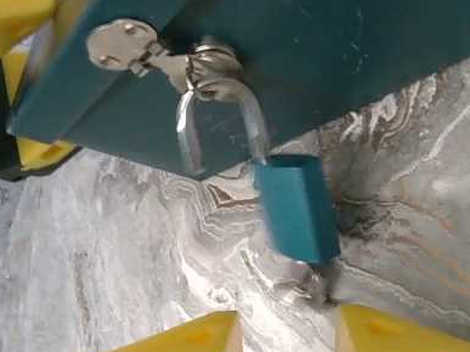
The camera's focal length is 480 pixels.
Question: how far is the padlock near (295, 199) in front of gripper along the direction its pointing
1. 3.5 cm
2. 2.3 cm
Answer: 2. 2.3 cm

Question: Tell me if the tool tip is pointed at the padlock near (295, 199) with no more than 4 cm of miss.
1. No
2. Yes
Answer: 2. Yes

